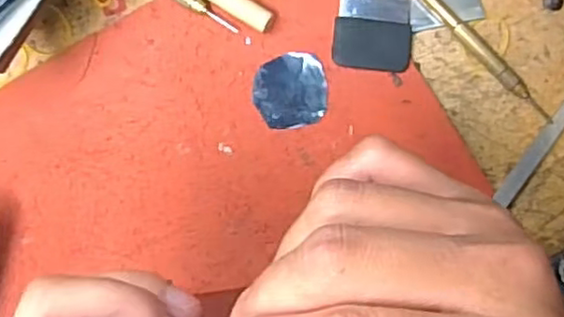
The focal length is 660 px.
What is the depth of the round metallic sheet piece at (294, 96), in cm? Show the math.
Opposite edges: (289, 52), (289, 129)
Actual size: about 4.0 cm
Apparent size = 129 - 52 = 77 px
Depth = focal length * actual size / apparent size = 660 * 4.0 / 77 = 34.3 cm
